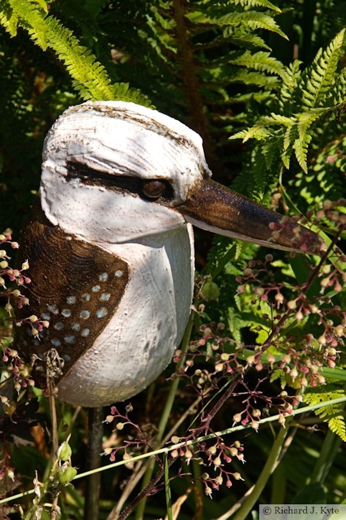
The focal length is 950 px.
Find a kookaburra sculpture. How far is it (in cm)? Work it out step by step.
Pixel: (122, 245)
Edges: (81, 404), (155, 111)
Size in pixels = sqrt((155 - 81)**2 + (404 - 111)**2) = 302 px
Physical size ~ 20.0 cm
Depth = focal length * physical size / size in pixels = 950 * 20.0 / 302 = 62.9 cm
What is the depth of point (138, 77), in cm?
82.9
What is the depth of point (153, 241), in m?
0.64
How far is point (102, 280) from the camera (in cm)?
62.9
